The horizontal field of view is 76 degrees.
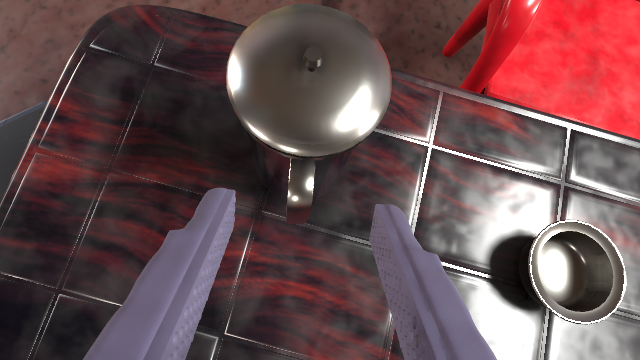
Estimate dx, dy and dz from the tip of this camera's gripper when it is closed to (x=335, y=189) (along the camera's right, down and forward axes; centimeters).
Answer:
(2.4, -0.4, 29.3)

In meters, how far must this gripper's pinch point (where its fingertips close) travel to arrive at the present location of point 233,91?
0.125

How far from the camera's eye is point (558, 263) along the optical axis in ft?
1.513

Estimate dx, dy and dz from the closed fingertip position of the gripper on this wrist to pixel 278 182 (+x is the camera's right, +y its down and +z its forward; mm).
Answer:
(-32, -12, 210)

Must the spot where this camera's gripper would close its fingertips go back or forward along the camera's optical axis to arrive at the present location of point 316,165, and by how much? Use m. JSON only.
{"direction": "forward", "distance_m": 0.137}

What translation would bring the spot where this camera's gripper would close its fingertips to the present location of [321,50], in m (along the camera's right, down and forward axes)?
(0.007, -0.098, 0.096)

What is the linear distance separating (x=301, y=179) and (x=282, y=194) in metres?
0.156

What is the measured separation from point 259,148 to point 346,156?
0.068 metres

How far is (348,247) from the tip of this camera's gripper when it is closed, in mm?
288

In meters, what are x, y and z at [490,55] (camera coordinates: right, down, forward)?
(0.296, -0.216, 0.710)

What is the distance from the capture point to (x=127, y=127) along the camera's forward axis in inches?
18.04

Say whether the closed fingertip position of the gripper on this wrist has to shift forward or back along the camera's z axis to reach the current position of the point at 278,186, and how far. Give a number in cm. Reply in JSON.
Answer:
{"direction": "forward", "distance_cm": 22.6}

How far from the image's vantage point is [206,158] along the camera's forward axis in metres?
0.456

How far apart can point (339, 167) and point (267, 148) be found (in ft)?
0.308

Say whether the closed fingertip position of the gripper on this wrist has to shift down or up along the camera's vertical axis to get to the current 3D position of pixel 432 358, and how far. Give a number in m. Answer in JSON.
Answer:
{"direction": "down", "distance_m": 0.025}

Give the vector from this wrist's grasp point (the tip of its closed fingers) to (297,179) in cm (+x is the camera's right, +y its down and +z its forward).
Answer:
(-0.8, -1.5, 10.2)

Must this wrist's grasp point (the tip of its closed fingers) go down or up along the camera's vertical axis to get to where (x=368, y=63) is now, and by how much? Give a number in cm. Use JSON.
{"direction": "up", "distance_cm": 9.1}

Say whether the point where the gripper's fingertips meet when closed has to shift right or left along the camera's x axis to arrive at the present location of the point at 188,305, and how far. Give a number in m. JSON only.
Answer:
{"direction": "left", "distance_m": 0.025}

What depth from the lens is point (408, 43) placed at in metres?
1.338

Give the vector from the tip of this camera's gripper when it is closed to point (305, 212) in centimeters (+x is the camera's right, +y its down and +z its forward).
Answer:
(-0.4, 0.8, 11.4)
